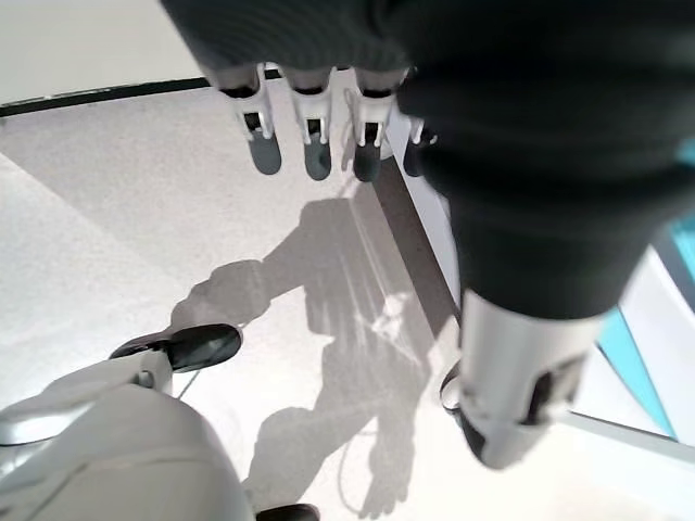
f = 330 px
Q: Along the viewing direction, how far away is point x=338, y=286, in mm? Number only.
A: 594
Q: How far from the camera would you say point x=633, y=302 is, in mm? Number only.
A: 306
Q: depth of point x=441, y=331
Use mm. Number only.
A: 622
